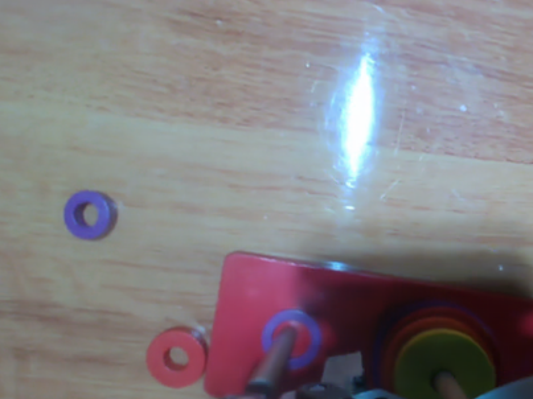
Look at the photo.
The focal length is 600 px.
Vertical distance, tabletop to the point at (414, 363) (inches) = 1.7
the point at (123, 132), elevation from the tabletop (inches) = 0.0
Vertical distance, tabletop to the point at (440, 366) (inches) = 1.7
